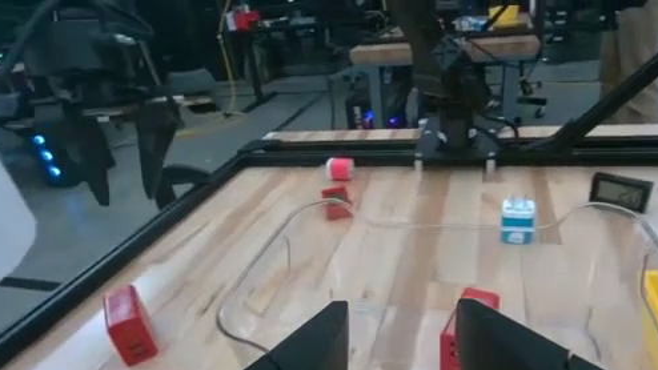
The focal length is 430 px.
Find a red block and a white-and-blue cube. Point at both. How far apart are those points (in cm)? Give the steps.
Red block: at (127, 317), depth ≈ 36.0 cm
White-and-blue cube: at (520, 206), depth ≈ 46.6 cm
Offset in the image plane ≈ 38.1 cm
Depth offset = 46.6 − 36.0 = 10.6 cm
Distance = √(offset in the image plane² + depth offset²) = √(38.1² + 10.6²) = 39.5 cm
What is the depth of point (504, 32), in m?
1.93
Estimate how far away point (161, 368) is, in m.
0.37
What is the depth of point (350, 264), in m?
0.48
